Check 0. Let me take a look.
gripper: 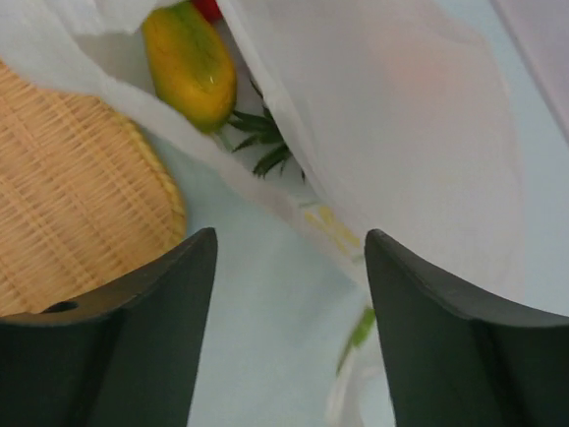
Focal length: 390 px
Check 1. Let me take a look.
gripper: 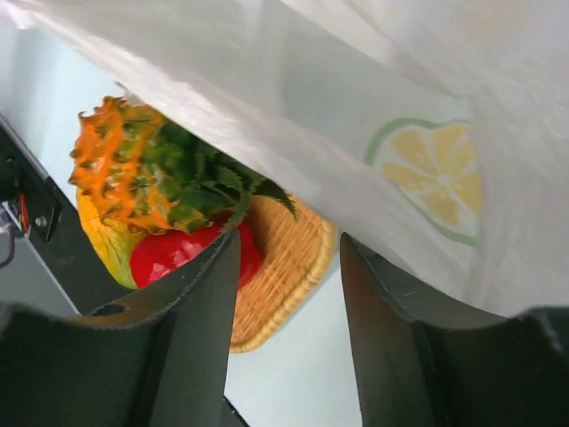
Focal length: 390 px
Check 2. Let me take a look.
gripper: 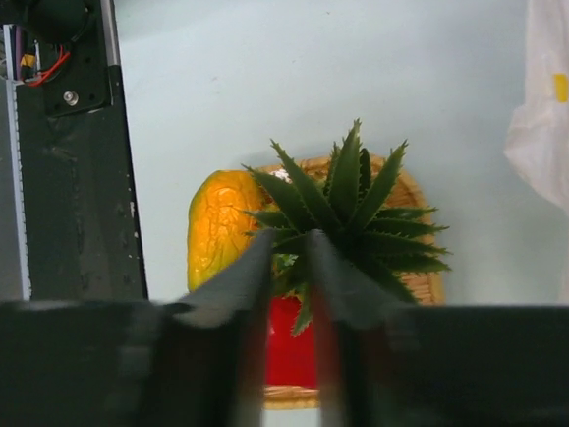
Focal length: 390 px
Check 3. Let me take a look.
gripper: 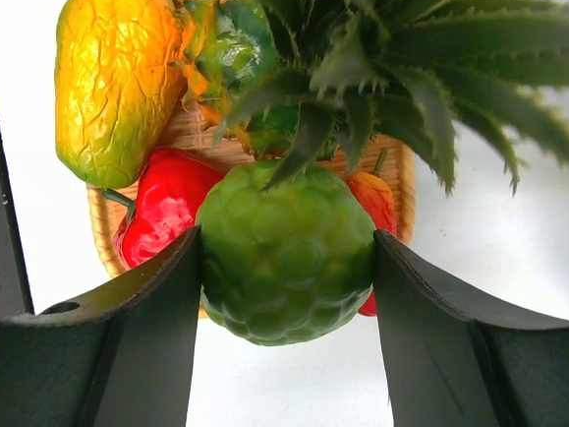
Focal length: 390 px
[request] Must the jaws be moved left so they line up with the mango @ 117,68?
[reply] yes
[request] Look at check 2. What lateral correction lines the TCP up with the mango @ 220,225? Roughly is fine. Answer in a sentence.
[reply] The horizontal offset in the image from the tool tip to the mango @ 220,225 is 2in to the left.
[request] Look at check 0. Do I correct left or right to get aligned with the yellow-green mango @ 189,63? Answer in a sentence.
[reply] The yellow-green mango @ 189,63 lies to the gripper's left.
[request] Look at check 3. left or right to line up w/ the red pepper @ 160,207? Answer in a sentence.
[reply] Relative to my fingers, the red pepper @ 160,207 is on my left.
